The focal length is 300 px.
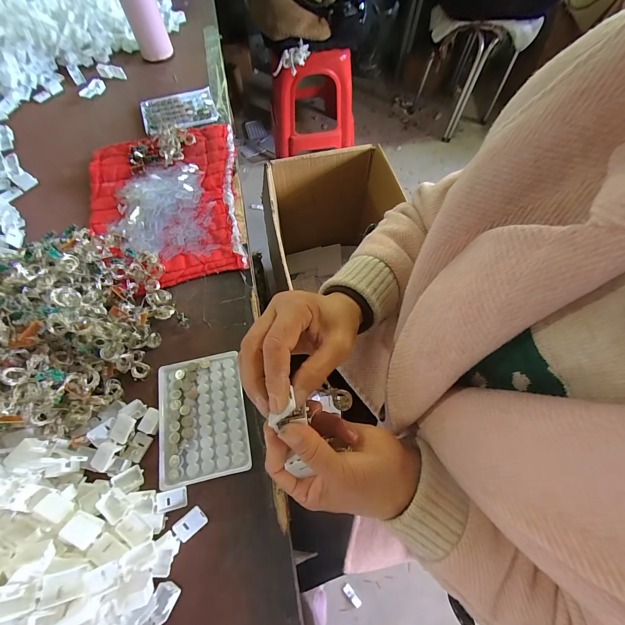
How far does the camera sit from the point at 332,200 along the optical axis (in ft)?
3.240

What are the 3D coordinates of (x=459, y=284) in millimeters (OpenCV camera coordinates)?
(99, -19, 199)

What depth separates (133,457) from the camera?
0.315 m

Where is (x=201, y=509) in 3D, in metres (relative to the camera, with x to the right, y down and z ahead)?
(-0.111, 0.197, 0.296)

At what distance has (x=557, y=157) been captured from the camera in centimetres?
17.6

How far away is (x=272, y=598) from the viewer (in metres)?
0.274

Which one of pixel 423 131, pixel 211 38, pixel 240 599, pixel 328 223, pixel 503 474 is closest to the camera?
pixel 503 474

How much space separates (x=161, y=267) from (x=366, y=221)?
2.803 feet

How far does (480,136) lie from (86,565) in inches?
81.97

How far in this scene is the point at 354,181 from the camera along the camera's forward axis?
0.933m

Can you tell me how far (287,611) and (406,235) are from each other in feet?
1.257

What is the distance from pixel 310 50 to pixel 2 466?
4.423 feet

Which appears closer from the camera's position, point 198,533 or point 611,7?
point 198,533

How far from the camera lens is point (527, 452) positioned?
0.175 m

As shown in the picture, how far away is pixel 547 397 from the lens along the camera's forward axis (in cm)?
17.5

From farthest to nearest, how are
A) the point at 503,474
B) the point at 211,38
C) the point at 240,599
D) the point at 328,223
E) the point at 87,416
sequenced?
the point at 328,223, the point at 211,38, the point at 87,416, the point at 240,599, the point at 503,474

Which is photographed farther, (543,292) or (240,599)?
(240,599)

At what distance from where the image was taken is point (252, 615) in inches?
10.61

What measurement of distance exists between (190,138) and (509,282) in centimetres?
55.1

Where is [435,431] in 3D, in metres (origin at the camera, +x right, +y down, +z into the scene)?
(0.102, 0.099, 0.247)

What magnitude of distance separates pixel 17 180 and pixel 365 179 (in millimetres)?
818

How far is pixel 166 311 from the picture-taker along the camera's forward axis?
369 millimetres

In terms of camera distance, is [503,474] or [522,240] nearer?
[522,240]
